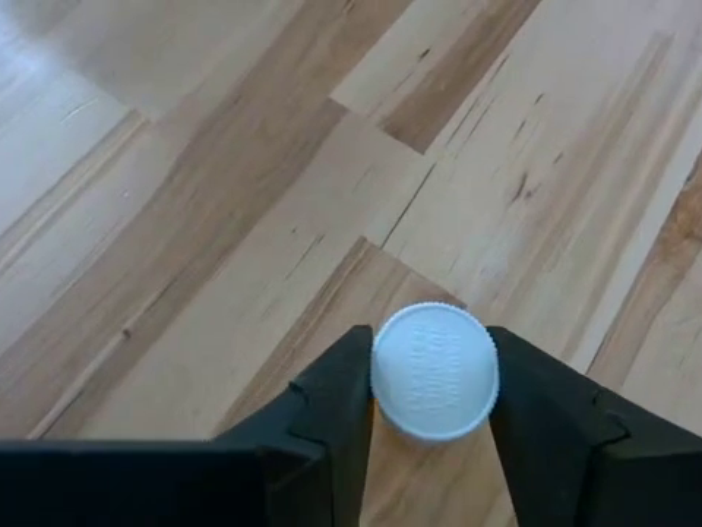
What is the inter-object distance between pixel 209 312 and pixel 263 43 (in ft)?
0.366

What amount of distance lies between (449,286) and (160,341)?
0.322ft

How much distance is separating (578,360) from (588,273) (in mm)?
32

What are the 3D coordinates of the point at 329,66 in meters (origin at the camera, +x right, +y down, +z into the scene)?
(-0.008, -0.079, 0.192)

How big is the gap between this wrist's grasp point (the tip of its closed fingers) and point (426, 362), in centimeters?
1.6

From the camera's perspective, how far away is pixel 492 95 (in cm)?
18.8

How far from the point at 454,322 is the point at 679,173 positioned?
14.3cm

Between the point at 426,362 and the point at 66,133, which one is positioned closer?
the point at 426,362

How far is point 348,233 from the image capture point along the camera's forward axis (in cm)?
17.0

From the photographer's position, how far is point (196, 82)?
191mm

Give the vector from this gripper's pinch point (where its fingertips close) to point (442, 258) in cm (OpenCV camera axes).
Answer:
(1.3, -2.2, 5.9)

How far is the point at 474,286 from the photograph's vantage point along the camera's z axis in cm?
16.3

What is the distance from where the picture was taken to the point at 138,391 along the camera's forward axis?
15.5 centimetres

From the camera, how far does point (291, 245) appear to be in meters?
0.169

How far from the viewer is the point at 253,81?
0.625ft

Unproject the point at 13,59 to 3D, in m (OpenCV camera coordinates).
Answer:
(-0.130, -0.079, 0.195)

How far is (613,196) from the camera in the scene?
0.567ft

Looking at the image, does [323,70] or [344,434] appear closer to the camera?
[344,434]

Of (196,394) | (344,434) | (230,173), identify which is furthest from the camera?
(230,173)

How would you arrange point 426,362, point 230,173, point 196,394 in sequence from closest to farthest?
point 426,362, point 196,394, point 230,173

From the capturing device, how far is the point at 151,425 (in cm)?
15.2

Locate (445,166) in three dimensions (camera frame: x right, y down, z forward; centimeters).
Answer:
(3.6, -3.7, 17.8)

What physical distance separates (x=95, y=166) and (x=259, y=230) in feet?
0.215

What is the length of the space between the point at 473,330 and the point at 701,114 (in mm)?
167

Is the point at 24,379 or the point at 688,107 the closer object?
the point at 24,379

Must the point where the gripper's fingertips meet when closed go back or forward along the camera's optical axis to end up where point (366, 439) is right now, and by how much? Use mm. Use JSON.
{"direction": "back", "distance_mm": 18}

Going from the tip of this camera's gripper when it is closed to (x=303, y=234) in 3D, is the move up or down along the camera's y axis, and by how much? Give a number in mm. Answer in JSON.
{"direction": "up", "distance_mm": 30}
